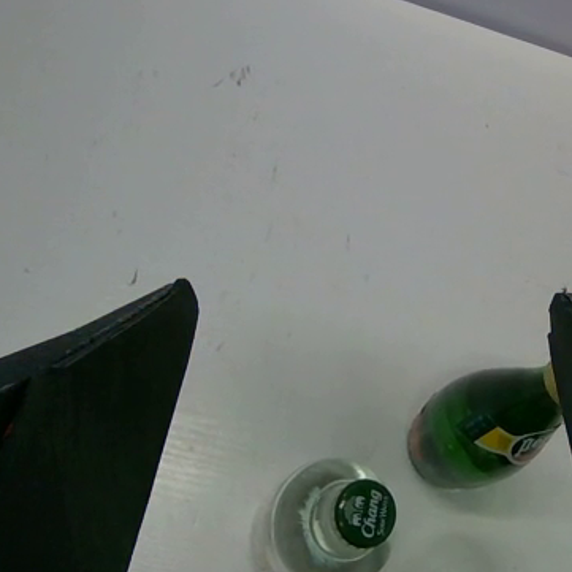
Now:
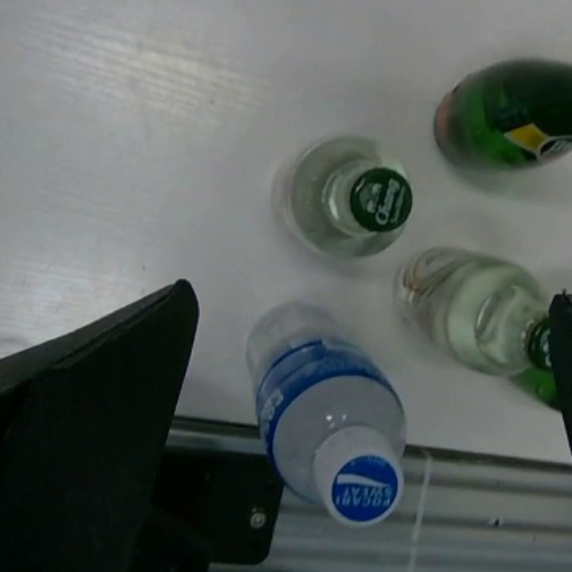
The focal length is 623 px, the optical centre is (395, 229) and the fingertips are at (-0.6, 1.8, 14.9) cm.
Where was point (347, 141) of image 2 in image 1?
[325, 463]
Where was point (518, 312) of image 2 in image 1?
out of view
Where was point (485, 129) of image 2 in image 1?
[456, 441]
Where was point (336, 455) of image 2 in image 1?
out of view
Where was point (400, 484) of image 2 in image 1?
out of view
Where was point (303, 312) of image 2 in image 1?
out of view
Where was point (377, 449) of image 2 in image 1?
out of view
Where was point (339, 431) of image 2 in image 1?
out of view
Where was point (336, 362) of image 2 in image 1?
out of view
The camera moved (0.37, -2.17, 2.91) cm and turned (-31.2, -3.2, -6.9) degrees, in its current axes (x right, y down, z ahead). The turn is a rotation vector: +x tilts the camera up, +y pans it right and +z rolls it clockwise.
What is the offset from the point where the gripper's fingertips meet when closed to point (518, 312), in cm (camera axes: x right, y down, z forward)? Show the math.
Match in image 1: out of view, so can't triangulate
Depth ~ 29.9 cm
Right of the camera = (x - centre x) * depth / focal length = (518 - 395) * 29.9 / 623 = 5.9 cm
Down from the camera = (y - centre y) * depth / focal length = (312 - 229) * 29.9 / 623 = 4.0 cm
From the fingertips = (right, down, depth) - fingertips = (5.9, 4.0, 29.9) - (-0.6, 1.8, 14.9) = (6.5, 2.2, 15.0) cm
Between the fingers? no
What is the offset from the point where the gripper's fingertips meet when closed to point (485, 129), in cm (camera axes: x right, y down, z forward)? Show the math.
Match in image 1: (456, 441)
Lens distortion: small
Without the rotation = (456, 441) rotated by (31.2, 3.2, 6.9) degrees = (485, 101)
Disparity in y = 101 - 129 = -28 px
Pixels from centre = 101 - 229 = -128 px
Depth = (focal length * move down - pixels from centre * move ahead) / disparity = (623 * (-2.17) - (-128) * 2.91) / (-28) = (-1351.91 - (-372.48)) / (-28) = -979.43 / (-28) = 35.0 cm
Right of the camera = (x - centre x) * depth / focal length = (485 - 395) * 35.0 / 623 = 5.1 cm
Down from the camera = (y - centre y) * depth / focal length = (129 - 229) * 35.0 / 623 = -5.6 cm
From the fingertips = (right, down, depth) - fingertips = (5.1, -5.6, 35.0) - (-0.6, 1.8, 14.9) = (5.7, -7.4, 20.1) cm
Between the fingers? no
